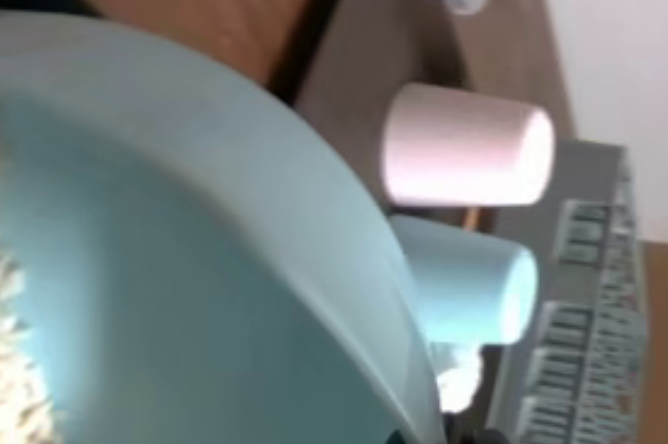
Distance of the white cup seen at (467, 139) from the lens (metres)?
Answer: 0.442
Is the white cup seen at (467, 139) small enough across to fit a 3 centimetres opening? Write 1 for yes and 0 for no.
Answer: 0
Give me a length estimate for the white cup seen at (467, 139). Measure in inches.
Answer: 3.8
